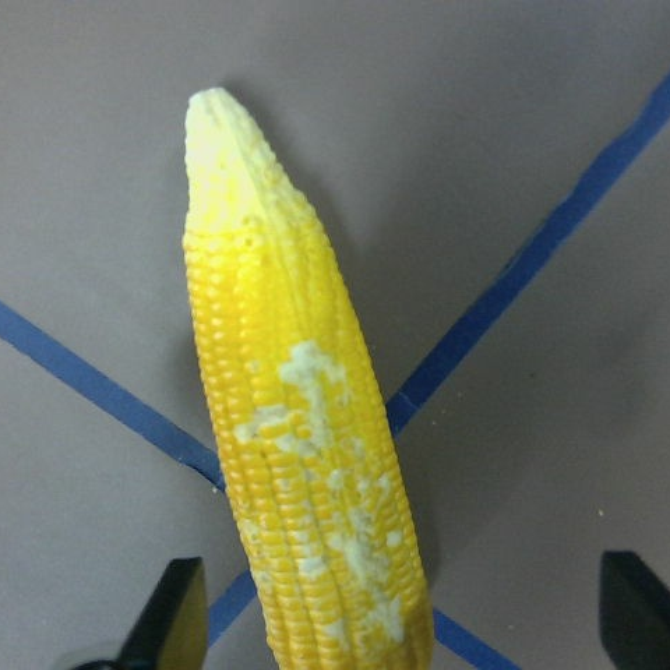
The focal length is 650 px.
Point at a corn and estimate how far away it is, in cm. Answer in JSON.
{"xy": [303, 447], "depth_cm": 15.6}
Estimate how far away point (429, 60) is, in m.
0.17
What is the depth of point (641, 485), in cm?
20.3
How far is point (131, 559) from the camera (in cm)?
20.4
